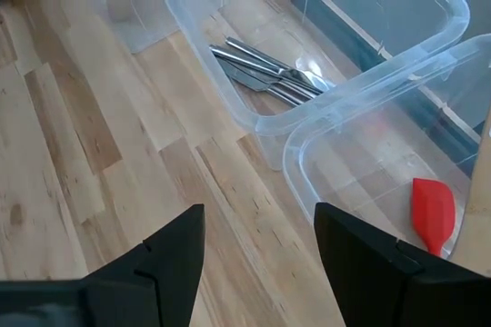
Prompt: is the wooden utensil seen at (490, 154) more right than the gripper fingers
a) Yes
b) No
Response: a)

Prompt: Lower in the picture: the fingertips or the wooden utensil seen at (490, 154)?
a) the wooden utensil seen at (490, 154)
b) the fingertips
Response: b)

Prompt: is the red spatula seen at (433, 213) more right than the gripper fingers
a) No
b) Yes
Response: b)

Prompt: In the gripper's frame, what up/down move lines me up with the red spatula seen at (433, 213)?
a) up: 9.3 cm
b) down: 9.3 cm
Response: b)

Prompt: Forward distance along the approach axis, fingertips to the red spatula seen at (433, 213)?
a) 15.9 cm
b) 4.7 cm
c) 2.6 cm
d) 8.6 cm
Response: a)

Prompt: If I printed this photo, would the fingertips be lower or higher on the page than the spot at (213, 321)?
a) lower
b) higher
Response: b)

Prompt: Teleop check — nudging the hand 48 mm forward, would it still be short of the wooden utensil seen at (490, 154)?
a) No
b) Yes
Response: b)

